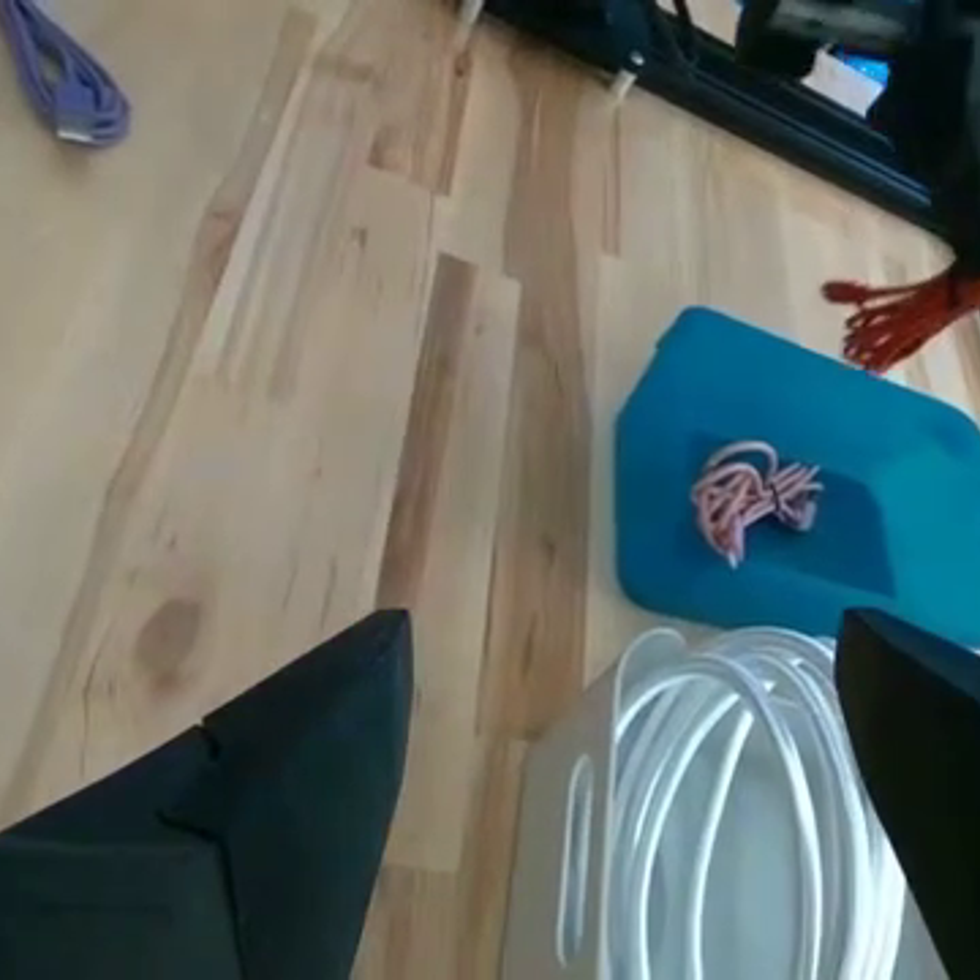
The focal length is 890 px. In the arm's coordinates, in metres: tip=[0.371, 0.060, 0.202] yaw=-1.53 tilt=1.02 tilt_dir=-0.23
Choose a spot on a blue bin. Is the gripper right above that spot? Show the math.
Blue bin: pixel (905, 553)
Going straight down, the gripper lands at: (316, 910)
Offset right in the picture ≈ 0.272 m
Offset up in the picture ≈ 0.186 m
Picture right, in the arm's axes = (cos(yaw), sin(yaw)) = (cos(-1.53), sin(-1.53)) = (0.041, -0.999)
Picture up, in the arm's axes = (-sin(yaw), cos(yaw)) = (0.999, 0.041)
Move = offset right · picture right + offset up · picture up = 0.272 · (0.041, -0.999) + 0.186 · (0.999, 0.041) = (0.197, -0.264) m
Target = tip + move = (0.371, 0.060) + (0.197, -0.264) = (0.568, -0.204) m
Length of the move = √(0.197² + (-0.264)²) = 0.329 m
Lined up (within 0.02 m)? 0.329 ≥ 0.02, so no
